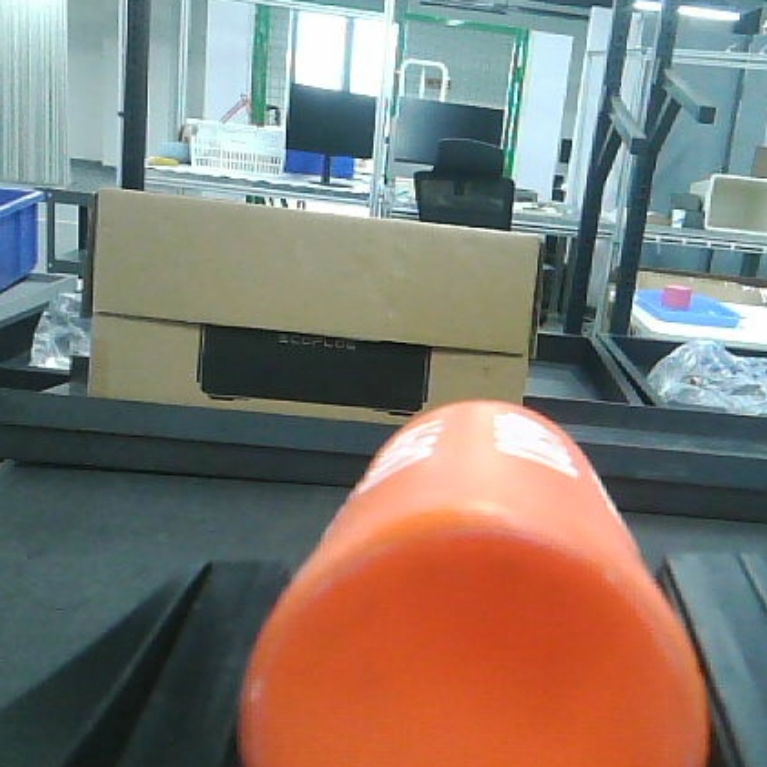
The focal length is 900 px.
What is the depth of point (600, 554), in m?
0.084
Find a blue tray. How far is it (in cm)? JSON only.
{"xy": [707, 312], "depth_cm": 218.8}
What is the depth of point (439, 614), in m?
0.082
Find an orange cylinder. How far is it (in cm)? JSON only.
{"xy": [472, 667], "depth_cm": 8.2}
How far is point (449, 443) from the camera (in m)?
0.116
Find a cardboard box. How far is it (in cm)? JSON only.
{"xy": [230, 306], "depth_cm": 91.9}
